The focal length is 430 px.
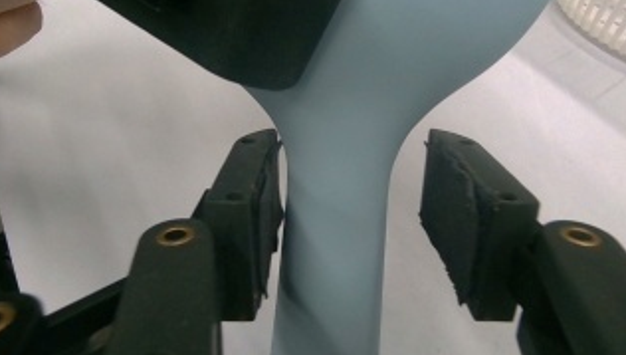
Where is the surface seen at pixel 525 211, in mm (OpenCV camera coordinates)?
(35, 5, 70)

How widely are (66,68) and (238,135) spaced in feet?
0.38

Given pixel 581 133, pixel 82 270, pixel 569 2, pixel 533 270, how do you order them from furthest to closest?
1. pixel 569 2
2. pixel 581 133
3. pixel 82 270
4. pixel 533 270

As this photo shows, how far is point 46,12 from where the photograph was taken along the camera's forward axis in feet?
0.88

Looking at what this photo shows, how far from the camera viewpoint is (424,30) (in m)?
0.07

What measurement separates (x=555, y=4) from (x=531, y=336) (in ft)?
0.87

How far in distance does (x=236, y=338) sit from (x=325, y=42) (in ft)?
0.40

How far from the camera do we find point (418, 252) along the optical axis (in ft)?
0.57

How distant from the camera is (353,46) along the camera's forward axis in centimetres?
7.3

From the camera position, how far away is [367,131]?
0.07m

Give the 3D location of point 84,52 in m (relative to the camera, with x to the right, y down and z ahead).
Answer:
(-0.132, -0.072, 0.246)

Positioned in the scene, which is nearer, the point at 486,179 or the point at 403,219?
the point at 486,179

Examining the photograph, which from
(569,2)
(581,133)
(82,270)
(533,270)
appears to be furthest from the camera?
(569,2)

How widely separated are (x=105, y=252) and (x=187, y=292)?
0.14 meters

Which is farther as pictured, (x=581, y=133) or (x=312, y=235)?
(x=581, y=133)

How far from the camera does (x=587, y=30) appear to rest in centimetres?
24.2

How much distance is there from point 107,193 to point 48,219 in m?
0.03

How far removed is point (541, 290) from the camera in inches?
2.56

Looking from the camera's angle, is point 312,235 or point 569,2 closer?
point 312,235

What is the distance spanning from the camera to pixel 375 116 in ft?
0.24

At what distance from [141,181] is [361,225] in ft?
0.48

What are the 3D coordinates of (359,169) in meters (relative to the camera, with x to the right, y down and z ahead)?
(0.008, -0.001, 0.076)

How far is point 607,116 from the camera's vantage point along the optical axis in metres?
0.21
